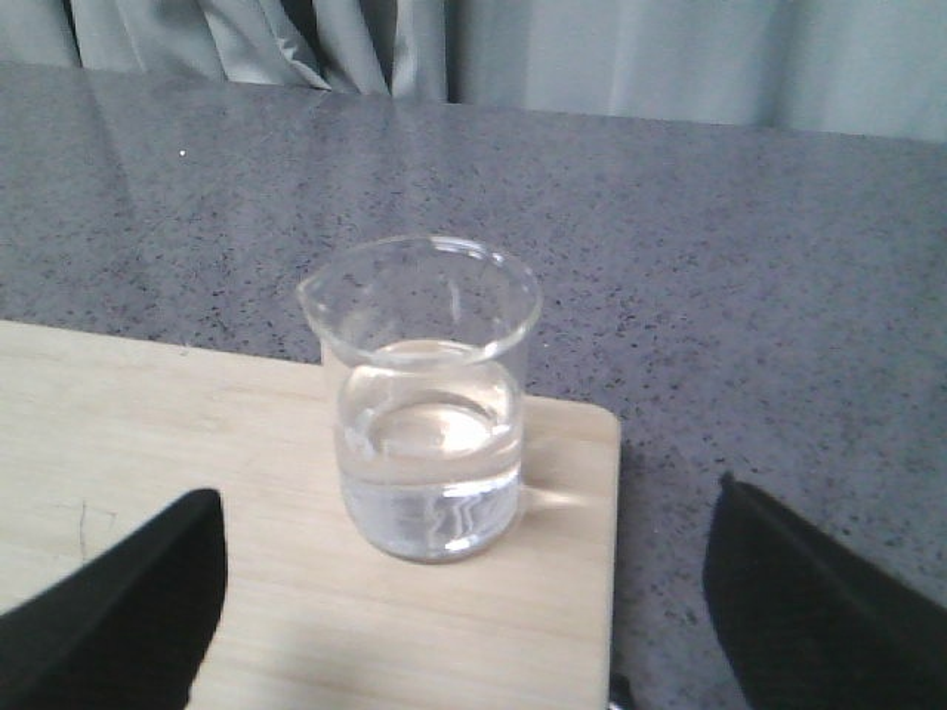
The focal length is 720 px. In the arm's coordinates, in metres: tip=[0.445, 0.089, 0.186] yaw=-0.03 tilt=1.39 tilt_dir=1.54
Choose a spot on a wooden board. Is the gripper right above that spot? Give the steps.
Wooden board: pixel (116, 425)
Spot straight below the gripper: (488, 700)
Error right in the picture ≈ -0.100 m
Error up in the picture ≈ 0.080 m
Picture right, in the arm's axes = (cos(yaw), sin(yaw)) = (cos(-0.03), sin(-0.03)) = (1.000, -0.030)
Picture up, in the arm's axes = (-sin(yaw), cos(yaw)) = (0.030, 1.000)
Move = error right · picture right + error up · picture up = -0.100 · (1.000, -0.030) + 0.080 · (0.030, 1.000) = (-0.098, 0.083) m
Goal = tip + move = (0.445, 0.089) + (-0.098, 0.083) = (0.347, 0.172) m
Distance to move = √((-0.098)² + 0.083²) = 0.128 m
Lined up (within 0.02 m)? 0.128 ≥ 0.02, so no
